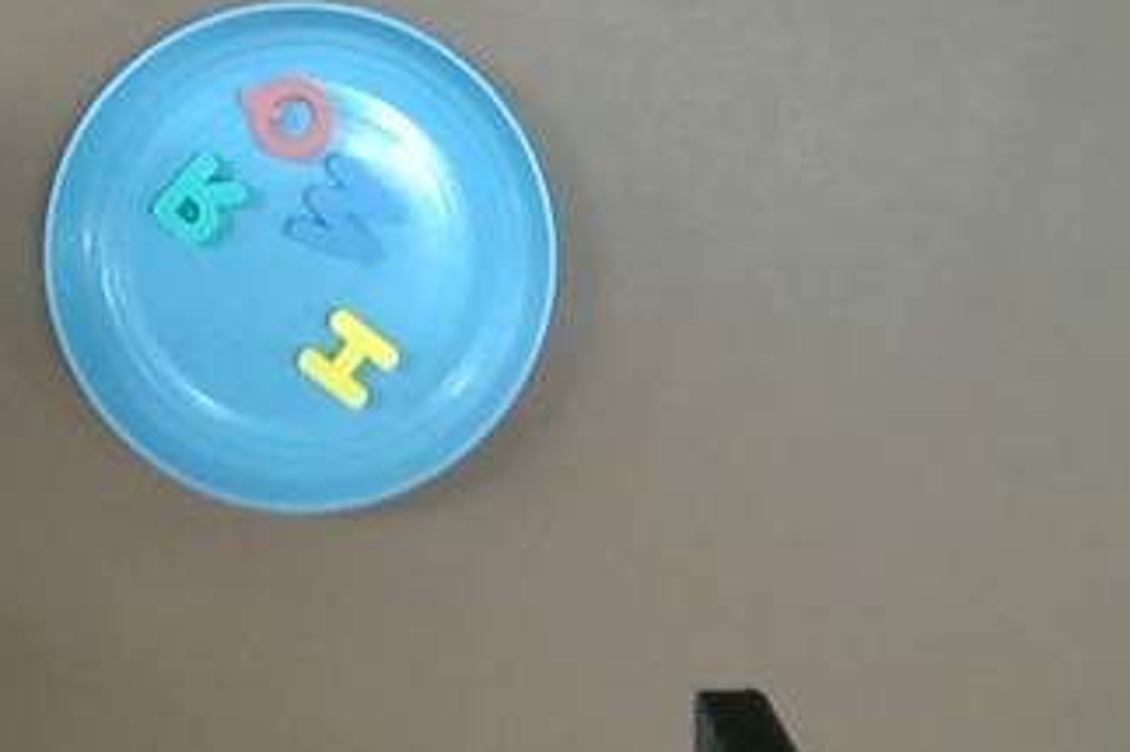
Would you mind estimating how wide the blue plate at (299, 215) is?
195 mm
